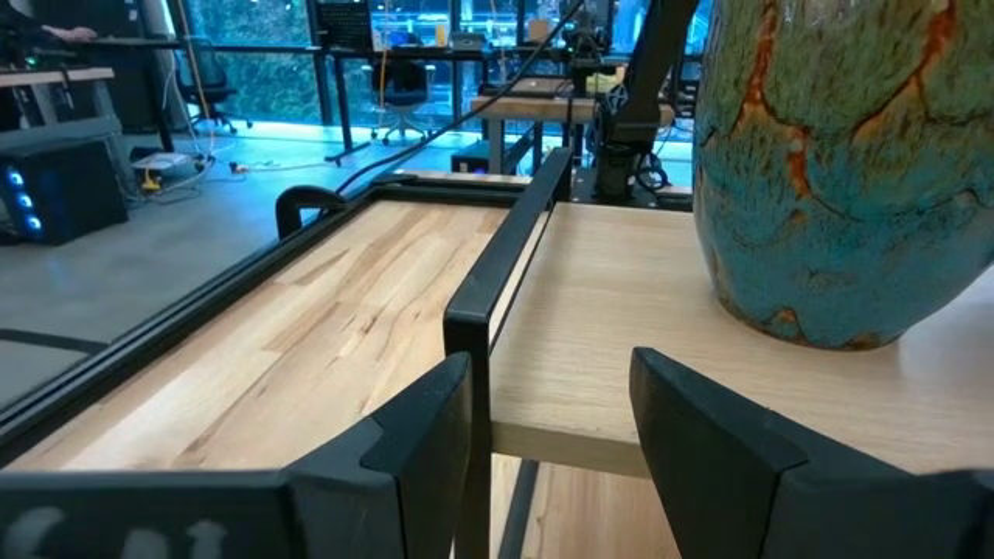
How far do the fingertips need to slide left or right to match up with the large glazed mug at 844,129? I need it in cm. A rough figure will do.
7 centimetres right.
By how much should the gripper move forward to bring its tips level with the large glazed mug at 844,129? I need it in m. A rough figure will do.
0.03 metres.
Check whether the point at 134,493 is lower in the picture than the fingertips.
Yes.
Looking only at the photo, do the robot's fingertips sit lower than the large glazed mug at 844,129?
Yes.
